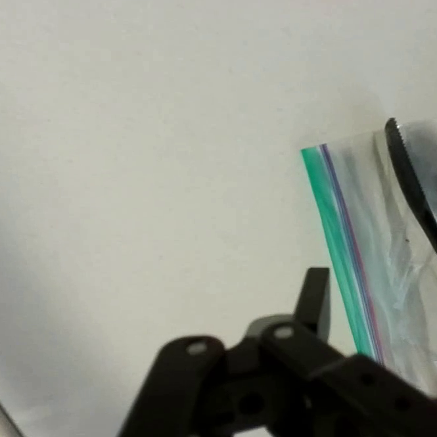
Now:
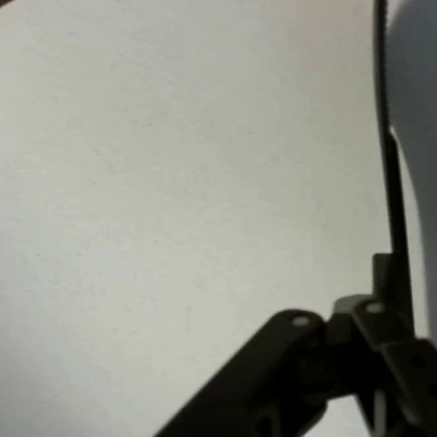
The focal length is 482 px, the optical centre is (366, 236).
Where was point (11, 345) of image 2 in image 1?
out of view
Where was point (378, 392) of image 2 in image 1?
on the gripper
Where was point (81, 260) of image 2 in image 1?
[36, 91]
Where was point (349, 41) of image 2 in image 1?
out of view
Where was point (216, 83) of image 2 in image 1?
out of view
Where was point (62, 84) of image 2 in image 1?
out of view
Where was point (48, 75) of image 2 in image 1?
out of view
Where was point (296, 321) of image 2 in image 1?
on the gripper
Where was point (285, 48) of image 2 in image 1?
out of view
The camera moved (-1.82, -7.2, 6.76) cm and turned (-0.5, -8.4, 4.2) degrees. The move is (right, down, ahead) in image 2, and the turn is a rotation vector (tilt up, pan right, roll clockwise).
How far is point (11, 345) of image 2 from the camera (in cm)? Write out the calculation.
In image 1: out of view, so can't triangulate
Estimated depth ≈ 20.1 cm
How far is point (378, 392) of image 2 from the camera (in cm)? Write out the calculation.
In image 1: it moves with the camera, so can't triangulate
Estimated depth ≈ 10.1 cm
